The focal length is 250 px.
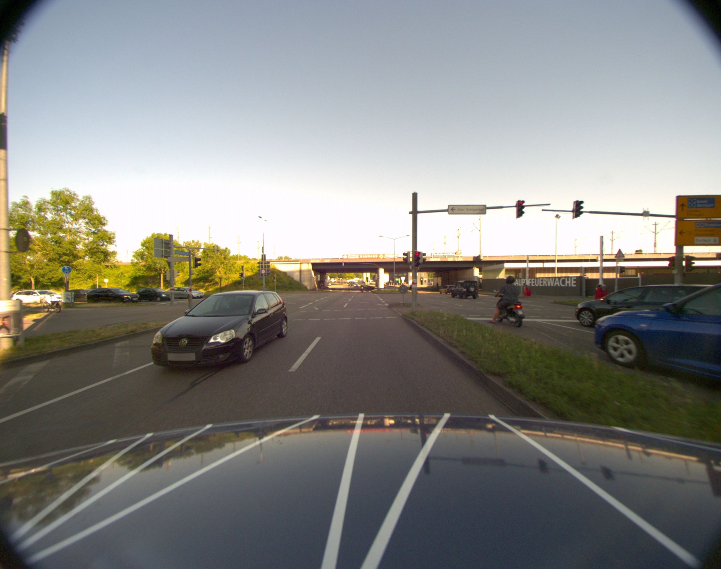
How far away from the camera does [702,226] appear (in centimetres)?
1297

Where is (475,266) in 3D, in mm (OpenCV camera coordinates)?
(23958, -4317, 53513)

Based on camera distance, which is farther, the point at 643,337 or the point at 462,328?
the point at 462,328

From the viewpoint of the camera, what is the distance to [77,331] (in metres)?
9.37

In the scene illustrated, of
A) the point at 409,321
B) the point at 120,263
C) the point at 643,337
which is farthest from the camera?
the point at 120,263

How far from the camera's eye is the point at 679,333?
3458mm

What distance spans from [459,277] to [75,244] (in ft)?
202

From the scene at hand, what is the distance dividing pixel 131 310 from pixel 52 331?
10.2 meters

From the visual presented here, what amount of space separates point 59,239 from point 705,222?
41.3 m

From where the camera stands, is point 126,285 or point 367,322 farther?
point 126,285

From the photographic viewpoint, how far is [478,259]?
52.0 metres

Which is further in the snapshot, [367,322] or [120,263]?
[120,263]

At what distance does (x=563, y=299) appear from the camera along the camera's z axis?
2511cm

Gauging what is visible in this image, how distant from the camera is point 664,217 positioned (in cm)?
1331

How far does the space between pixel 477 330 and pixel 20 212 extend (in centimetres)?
3368

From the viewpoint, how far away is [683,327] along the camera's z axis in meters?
3.45

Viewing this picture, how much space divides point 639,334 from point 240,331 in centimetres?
680

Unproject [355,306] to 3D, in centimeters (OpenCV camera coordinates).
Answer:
(-43, 140, 1820)

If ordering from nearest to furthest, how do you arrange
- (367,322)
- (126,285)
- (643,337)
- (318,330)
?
(643,337) < (318,330) < (367,322) < (126,285)

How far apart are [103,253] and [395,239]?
37638 millimetres

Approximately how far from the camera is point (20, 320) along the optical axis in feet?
20.6

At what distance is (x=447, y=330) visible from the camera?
741cm

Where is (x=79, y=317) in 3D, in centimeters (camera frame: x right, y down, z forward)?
(-1493, 159, 1340)
